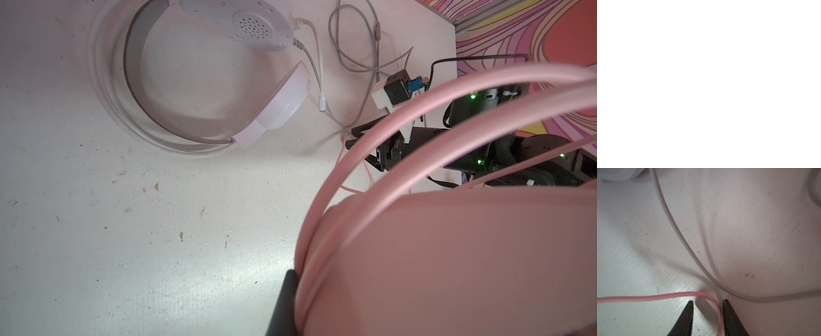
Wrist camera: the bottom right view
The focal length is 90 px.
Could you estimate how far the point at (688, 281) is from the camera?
The estimated depth of the point at (688, 281) from the camera is 0.106 metres.
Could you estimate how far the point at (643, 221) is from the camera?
The estimated depth of the point at (643, 221) from the camera is 0.118 metres.
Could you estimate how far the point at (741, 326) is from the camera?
The estimated depth of the point at (741, 326) from the camera is 0.063 metres.
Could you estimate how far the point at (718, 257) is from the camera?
The estimated depth of the point at (718, 257) from the camera is 0.099 metres.
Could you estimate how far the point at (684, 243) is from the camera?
The estimated depth of the point at (684, 243) from the camera is 0.107 metres.
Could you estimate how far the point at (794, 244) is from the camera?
The estimated depth of the point at (794, 244) from the camera is 0.085 metres.
